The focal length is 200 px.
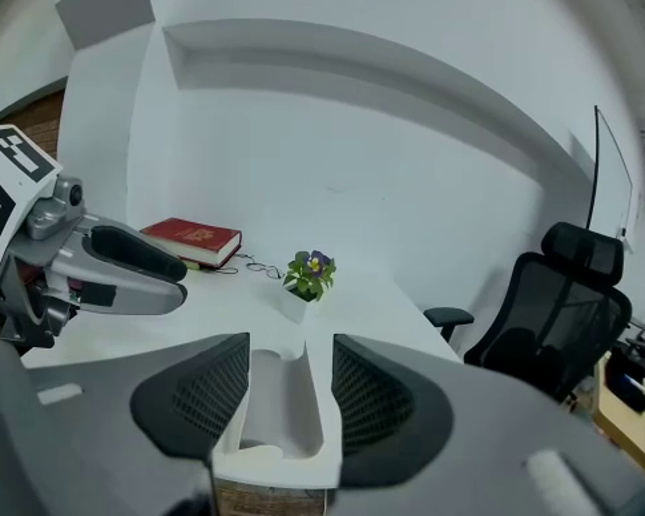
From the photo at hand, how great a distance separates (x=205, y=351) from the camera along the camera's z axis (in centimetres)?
8.0

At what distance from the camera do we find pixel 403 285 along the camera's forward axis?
0.771 m

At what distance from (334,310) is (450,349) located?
0.948ft

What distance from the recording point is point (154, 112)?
36.6 centimetres

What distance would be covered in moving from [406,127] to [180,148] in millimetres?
756

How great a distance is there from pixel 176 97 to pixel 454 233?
3.634ft

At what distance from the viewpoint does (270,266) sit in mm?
657

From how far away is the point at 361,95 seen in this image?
1.683 ft

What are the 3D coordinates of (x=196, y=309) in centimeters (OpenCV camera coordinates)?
(-26.5, 11.5, 37.2)

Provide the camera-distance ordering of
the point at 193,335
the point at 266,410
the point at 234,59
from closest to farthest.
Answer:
the point at 266,410 < the point at 193,335 < the point at 234,59

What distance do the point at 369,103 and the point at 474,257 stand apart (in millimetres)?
723

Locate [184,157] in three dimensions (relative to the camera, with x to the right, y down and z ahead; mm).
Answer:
(-453, -332, 519)

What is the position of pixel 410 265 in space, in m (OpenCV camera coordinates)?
(0.330, 0.030, 0.743)

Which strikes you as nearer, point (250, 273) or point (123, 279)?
point (123, 279)

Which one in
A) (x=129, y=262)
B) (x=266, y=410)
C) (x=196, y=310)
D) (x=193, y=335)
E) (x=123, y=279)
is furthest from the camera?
(x=196, y=310)

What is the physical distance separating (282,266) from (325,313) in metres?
0.260

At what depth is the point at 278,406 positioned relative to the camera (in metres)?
0.239

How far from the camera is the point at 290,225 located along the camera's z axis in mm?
645

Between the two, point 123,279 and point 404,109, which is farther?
point 404,109

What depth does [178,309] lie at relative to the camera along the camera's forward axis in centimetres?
34.9

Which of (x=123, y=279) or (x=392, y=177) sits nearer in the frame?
(x=123, y=279)

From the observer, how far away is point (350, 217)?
0.656m

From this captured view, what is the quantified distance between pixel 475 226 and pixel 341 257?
56.0 centimetres
